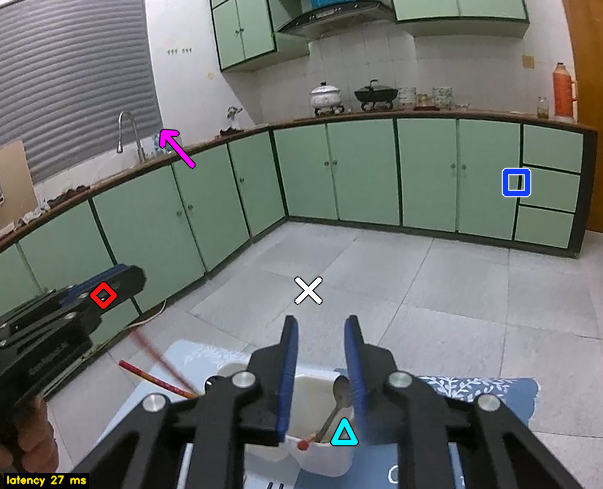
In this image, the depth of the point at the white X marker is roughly 5 feet.
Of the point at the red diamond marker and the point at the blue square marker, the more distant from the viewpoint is the point at the blue square marker.
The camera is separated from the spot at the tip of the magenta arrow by 6 feet.
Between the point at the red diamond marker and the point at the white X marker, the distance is 4 feet.
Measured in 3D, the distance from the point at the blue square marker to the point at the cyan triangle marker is 5 feet.
